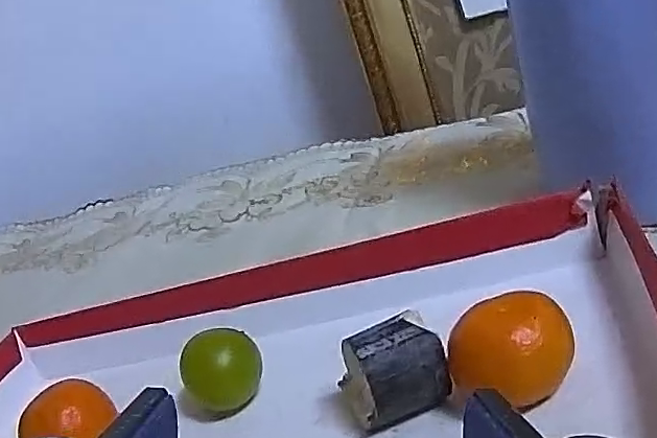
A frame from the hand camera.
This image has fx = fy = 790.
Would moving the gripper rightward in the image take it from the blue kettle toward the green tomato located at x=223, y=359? no
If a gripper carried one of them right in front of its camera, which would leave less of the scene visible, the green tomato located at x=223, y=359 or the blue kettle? the blue kettle
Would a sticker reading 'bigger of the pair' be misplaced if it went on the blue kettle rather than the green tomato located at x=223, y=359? no
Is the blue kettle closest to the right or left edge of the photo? right
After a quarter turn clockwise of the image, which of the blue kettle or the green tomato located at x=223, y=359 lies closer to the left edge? the green tomato
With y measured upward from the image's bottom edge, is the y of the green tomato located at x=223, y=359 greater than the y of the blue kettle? no
